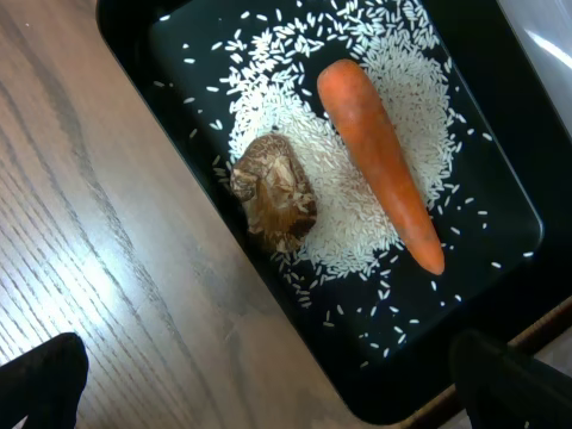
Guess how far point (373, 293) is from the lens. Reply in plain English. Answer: Maybe 0.247 metres.
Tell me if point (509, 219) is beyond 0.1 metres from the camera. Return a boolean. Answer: True
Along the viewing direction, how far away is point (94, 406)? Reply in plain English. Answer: That's 0.224 metres.
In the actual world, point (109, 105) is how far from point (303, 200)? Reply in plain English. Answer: Looks like 0.123 metres.
